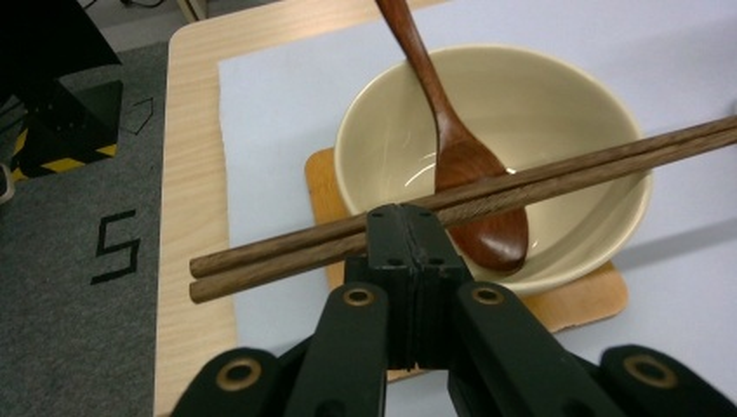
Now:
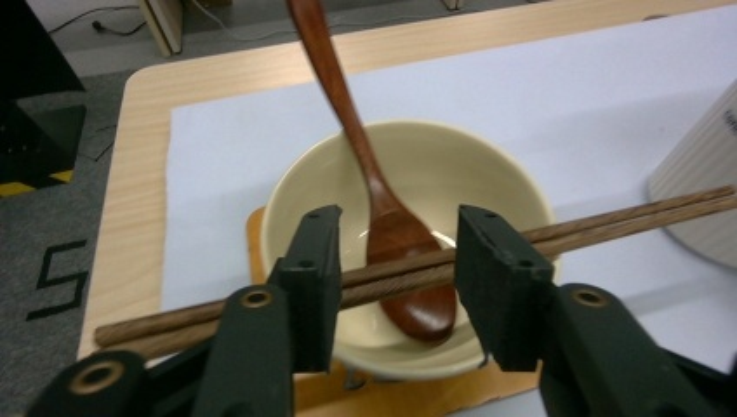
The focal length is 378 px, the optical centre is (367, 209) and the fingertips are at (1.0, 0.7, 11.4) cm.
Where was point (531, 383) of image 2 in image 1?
[605, 311]
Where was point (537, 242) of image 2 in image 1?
[627, 157]
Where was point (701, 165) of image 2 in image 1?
out of view
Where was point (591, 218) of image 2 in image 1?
[688, 129]
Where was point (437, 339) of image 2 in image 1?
[510, 269]
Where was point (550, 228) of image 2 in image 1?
[641, 142]
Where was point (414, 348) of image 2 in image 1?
[490, 277]
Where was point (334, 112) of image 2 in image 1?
[397, 40]
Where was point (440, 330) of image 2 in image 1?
[513, 260]
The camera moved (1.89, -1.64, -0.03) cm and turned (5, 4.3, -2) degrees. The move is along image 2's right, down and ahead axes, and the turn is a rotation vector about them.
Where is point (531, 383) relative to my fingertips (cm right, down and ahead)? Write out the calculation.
Same point in image 1: (605, 311)
Lens distortion: small
Corrected for the turn = (605, 311) rotated by (-5, -4.3, 2) degrees = (569, 350)
Disparity in x = 569 − 531 = 38 px
Pixels from centre = 569 − 367 = 202 px
Depth = (focal length × move right − pixels from centre × move ahead) ÷ disparity = (378 × 1.89 − 202 × (-0.03)) ÷ 38 = (714.42 − (-6.06)) ÷ 38 = 720.48 ÷ 38 = 19.0 cm
Right of the camera = (x − centre x) × depth ÷ focal length = (531 − 367) × 19.0 ÷ 378 = 8.2 cm
Down from the camera = (y − centre y) × depth ÷ focal length = (383 − 209) × 19.0 ÷ 378 = 8.7 cm
Offset = (right, down, depth) − fingertips = (8.2, 8.7, 19.0) − (1.0, 0.7, 11.4) = (7.2, 8.0, 7.6) cm
Between the fingers? no
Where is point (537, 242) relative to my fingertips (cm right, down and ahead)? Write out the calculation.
Same point in image 1: (627, 157)
Lens distortion: small
Corrected for the turn = (627, 157) rotated by (-5, -4.3, 2) degrees = (587, 200)
Disparity in x = 587 − 537 = 50 px
Pixels from centre = 587 − 367 = 220 px
Depth = (focal length × move right − pixels from centre × move ahead) ÷ disparity = (378 × 1.89 − 220 × (-0.03)) ÷ 50 = (714.42 − (-6.6)) ÷ 50 = 721.02 ÷ 50 = 14.4 cm
Right of the camera = (x − centre x) × depth ÷ focal length = (537 − 367) × 14.4 ÷ 378 = 6.5 cm
Down from the camera = (y − centre y) × depth ÷ focal length = (242 − 209) × 14.4 ÷ 378 = 1.3 cm
Offset = (right, down, depth) − fingertips = (6.5, 1.3, 14.4) − (1.0, 0.7, 11.4) = (5.5, 0.6, 3.0) cm
Between the fingers? no
